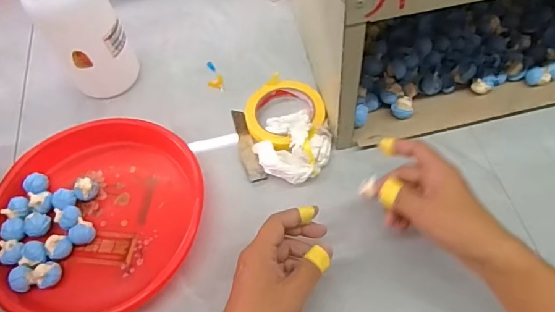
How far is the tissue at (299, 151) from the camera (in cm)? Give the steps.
Edge pixels: (252, 148), (331, 148)
Actual size ≈ 9.8 cm
Size in the image = 331 - 252 = 79 px
Focal length ≈ 450 px
Distance = focal length · actual size / size in the image = 450 · 9.8 / 79 = 55.8 cm
